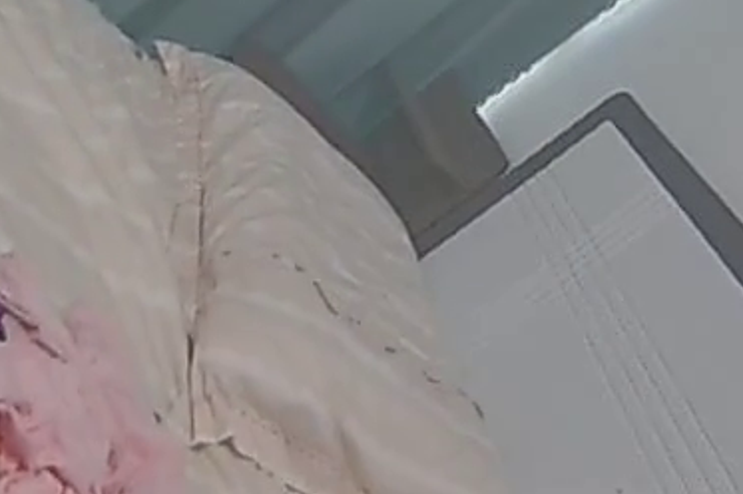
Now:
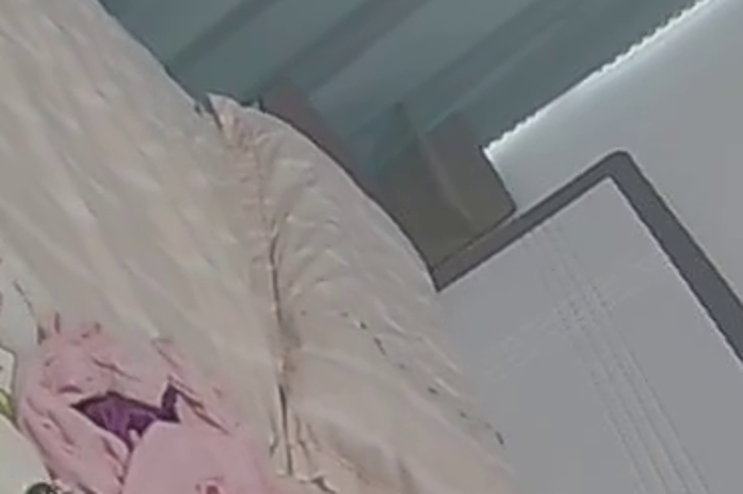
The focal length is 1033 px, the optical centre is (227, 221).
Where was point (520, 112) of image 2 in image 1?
[517, 65]
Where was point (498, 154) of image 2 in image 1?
[492, 110]
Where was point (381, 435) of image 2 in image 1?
[311, 392]
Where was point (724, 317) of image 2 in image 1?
[736, 260]
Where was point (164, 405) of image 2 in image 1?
out of view
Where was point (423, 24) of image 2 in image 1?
out of view
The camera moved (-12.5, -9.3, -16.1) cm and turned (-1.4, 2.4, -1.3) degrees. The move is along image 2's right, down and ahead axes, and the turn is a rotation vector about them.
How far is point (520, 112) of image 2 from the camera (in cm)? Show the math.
Same point in image 1: (517, 65)
Lens distortion: too large to triangulate
Estimated depth: about 193.5 cm
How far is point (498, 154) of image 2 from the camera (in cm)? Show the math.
Same point in image 1: (492, 110)
Lens distortion: small
Without the rotation = (492, 110) rotated by (1.4, -2.4, 1.3) degrees = (450, 91)
Shift in y = 91 - 154 = -63 px
Pixels from centre = 91 - 221 = -130 px
Depth = (focal length * move down - pixels from centre * move ahead) / shift = (1033 * (-9.3) - (-130) * (-16.1)) / (-63) = (-9606.9 - 2093) / (-63) = -11699.9 / (-63) = 185.7 cm
